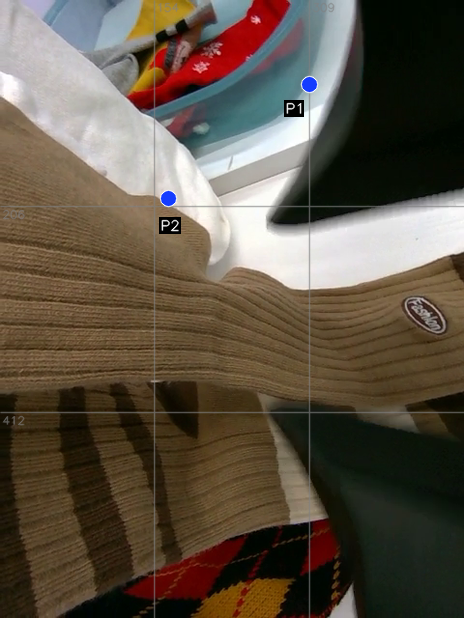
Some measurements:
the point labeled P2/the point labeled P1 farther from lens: The point labeled P1
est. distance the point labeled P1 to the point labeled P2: 18 cm
